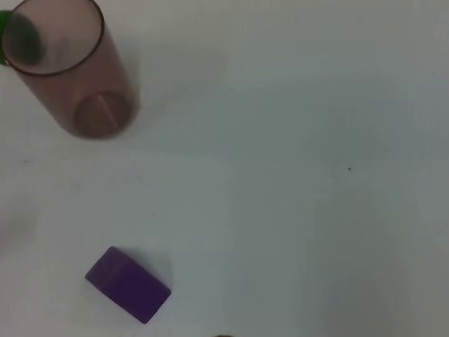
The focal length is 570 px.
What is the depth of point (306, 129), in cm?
44.9
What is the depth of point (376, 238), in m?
0.412
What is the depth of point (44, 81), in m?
0.366
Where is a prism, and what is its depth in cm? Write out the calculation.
Pixel: (129, 283)
Endpoints: (98, 260), (158, 308)
Span in pixels = sqrt((158 - 98)^2 + (308 - 260)^2) = 77 px
Real span: about 5.6 cm
Distance from the camera = focal length * real span / span in pixels = 570 * 5.6 / 77 = 41.5 cm
